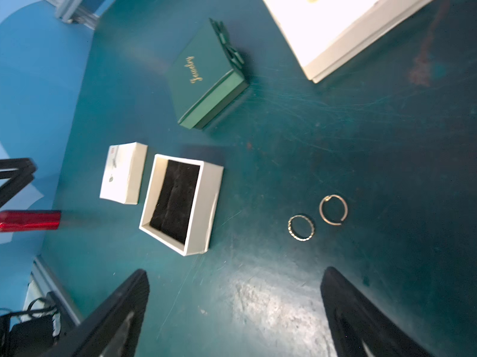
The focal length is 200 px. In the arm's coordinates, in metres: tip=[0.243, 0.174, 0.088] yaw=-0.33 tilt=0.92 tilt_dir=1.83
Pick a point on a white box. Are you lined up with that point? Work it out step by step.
White box: pixel (207, 190)
Where the gripper would land, going straight down: (297, 265)
Gap right in the picture: about -0.080 m
Gap up in the picture: about 0.060 m
Picture right, in the arm's axes = (cos(yaw), sin(yaw)) = (cos(-0.33), sin(-0.33)) = (0.946, -0.324)
Picture up, in the arm's axes = (-sin(yaw), cos(yaw)) = (0.324, 0.946)
Move = gap right * picture right + gap up * picture up = -0.080 * (0.946, -0.324) + 0.060 * (0.324, 0.946) = (-0.056, 0.083) m
Goal = tip + move = (0.243, 0.174) + (-0.056, 0.083) = (0.187, 0.257) m
Distance to move = sqrt((-0.056)^2 + 0.083^2) = 0.100 m
Lined up (within 0.02 m)? 0.100 >= 0.02, so no
